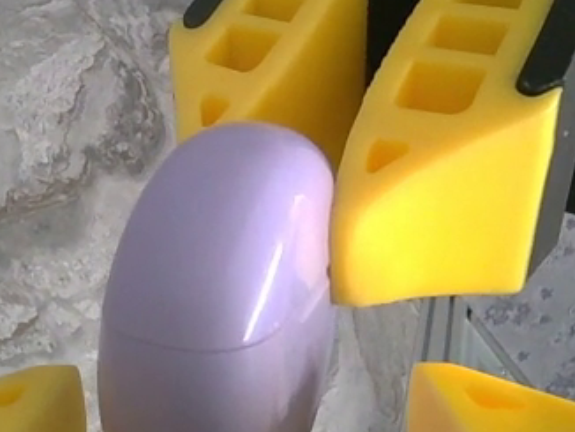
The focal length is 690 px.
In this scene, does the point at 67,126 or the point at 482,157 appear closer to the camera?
the point at 482,157

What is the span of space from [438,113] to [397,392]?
52.4 cm

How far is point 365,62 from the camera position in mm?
143

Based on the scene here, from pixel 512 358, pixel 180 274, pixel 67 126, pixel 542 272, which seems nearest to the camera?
pixel 180 274

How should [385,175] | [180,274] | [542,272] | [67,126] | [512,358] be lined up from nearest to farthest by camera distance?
[180,274], [385,175], [67,126], [542,272], [512,358]

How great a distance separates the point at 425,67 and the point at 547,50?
0.67 inches

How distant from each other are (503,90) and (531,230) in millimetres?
22

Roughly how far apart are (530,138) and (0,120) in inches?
14.06

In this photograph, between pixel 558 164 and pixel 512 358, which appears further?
pixel 512 358

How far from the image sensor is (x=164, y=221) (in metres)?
0.073

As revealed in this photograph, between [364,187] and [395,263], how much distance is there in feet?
0.043

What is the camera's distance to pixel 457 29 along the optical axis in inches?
4.26

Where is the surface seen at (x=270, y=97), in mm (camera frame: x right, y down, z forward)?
(-3, -19, 107)

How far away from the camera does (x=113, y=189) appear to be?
0.437 m

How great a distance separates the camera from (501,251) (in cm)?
10.4

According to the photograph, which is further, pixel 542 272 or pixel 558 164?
pixel 542 272

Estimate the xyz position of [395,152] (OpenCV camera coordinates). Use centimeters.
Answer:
(1.5, -0.9, 9.6)

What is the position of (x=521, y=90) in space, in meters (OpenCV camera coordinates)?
(0.032, -0.017, 0.096)

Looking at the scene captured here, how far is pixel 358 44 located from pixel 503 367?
2.327ft

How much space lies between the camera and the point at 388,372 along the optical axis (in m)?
0.595

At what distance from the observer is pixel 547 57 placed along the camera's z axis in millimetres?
98

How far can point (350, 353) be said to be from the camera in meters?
0.562

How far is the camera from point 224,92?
0.107m
